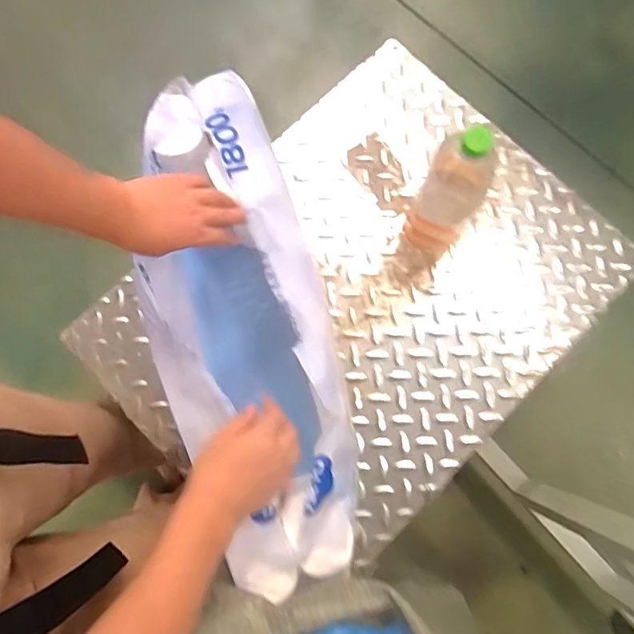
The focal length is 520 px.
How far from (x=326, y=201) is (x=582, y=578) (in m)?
0.874

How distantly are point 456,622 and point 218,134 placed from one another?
748 millimetres

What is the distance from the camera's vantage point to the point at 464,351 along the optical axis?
696 millimetres

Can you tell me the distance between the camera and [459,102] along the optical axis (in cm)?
78.6

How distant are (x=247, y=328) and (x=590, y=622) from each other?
0.912 metres

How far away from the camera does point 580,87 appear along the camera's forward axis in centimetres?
138.7

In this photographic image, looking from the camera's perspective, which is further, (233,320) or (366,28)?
(366,28)

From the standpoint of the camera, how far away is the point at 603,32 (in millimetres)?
1390

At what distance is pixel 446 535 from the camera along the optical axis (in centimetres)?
111.9

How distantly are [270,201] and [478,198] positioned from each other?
24.1 cm

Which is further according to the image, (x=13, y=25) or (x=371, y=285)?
(x=13, y=25)

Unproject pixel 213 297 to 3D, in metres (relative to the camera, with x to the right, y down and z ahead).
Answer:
(-0.142, -0.027, 0.710)

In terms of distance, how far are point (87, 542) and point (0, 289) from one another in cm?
104.0

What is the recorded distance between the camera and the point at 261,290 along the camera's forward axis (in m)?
0.703

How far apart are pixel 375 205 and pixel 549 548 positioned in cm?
77.5

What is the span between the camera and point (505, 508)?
3.440 feet

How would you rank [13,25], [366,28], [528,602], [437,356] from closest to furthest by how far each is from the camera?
[437,356], [528,602], [366,28], [13,25]

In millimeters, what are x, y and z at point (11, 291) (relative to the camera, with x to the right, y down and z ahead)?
(-826, -69, 1396)

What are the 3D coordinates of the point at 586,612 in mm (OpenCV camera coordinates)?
(526, 577, 1010)

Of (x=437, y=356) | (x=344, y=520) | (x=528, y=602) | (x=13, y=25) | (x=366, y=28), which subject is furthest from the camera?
(x=13, y=25)

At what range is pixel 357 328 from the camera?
69.8 cm

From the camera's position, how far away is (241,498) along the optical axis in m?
0.437
